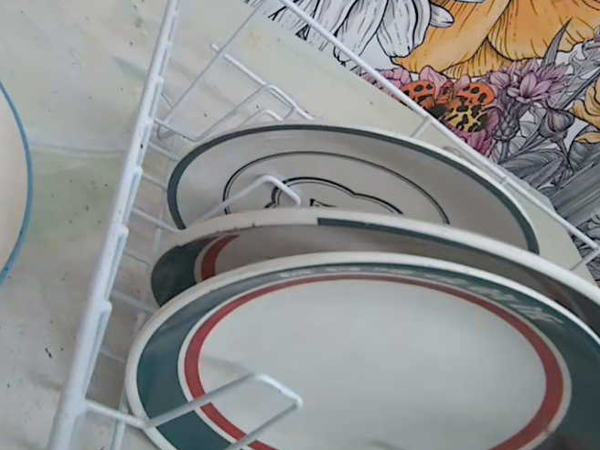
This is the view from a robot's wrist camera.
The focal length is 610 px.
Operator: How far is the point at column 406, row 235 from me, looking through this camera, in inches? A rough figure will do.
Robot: approximately 8in
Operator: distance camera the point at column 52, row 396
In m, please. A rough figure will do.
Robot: approximately 0.27m
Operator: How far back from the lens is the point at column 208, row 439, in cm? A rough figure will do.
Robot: approximately 28cm
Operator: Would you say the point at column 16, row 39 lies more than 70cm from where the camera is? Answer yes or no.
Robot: no
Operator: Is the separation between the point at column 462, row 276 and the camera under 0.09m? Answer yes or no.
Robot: no
